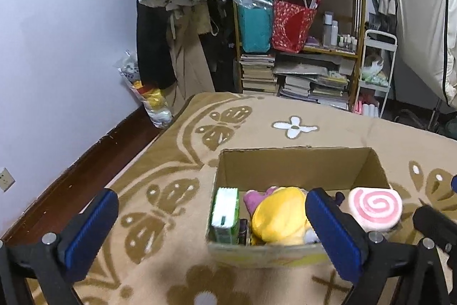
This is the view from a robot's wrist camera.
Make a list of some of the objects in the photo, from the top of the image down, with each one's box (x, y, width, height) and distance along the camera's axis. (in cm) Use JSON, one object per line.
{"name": "white rolling cart", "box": [354, 30, 44, 87], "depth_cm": 78.8}
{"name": "cardboard box", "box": [206, 147, 184, 121], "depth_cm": 31.6}
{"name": "yellow plush toy", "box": [251, 187, 61, 58], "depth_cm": 22.8}
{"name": "pink swirl plush", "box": [348, 188, 54, 44], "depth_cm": 18.8}
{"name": "green and white box", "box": [211, 188, 28, 56], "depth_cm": 22.8}

